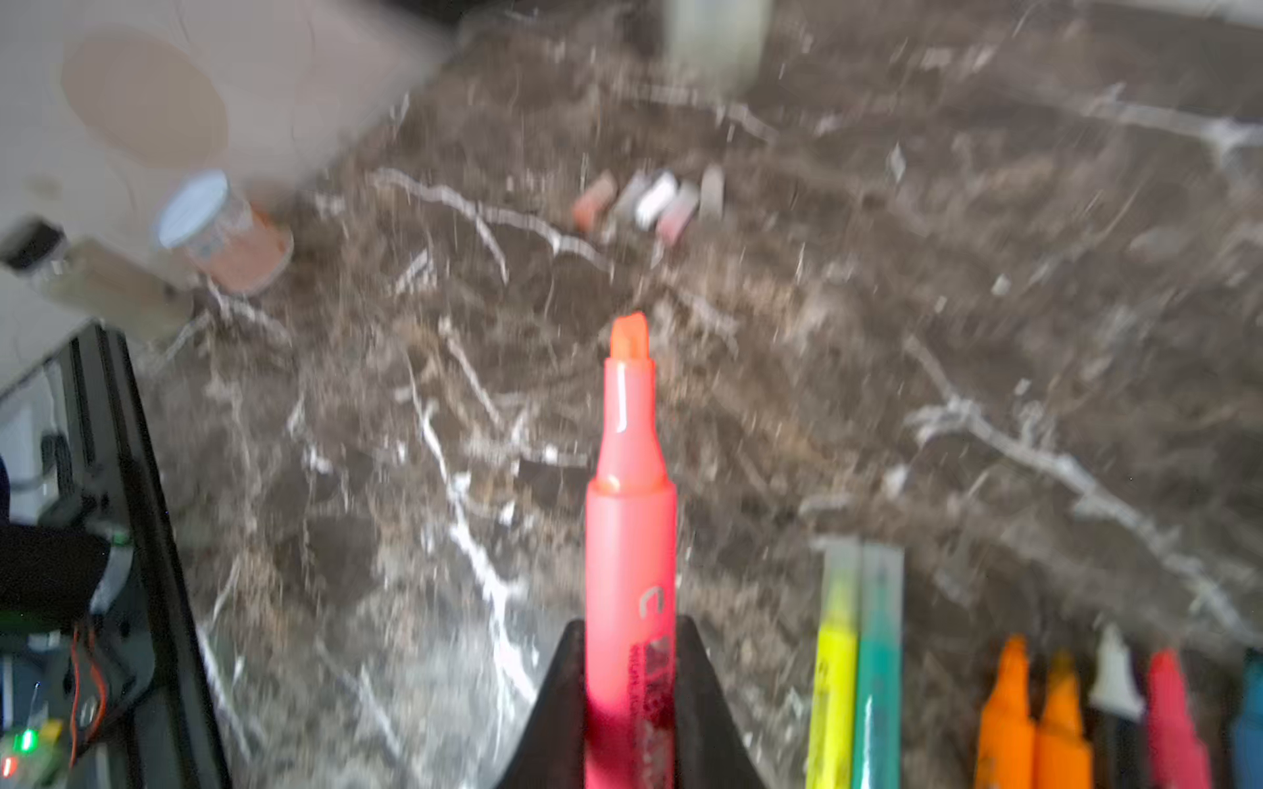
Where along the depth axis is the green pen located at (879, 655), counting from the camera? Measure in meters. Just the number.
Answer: 0.177
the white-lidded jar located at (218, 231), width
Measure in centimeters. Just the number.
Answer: 6.9
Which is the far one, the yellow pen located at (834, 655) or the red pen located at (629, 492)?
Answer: yellow pen
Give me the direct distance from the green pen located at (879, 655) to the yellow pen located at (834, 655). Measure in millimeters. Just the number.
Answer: 17
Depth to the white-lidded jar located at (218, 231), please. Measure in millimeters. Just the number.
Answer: 369
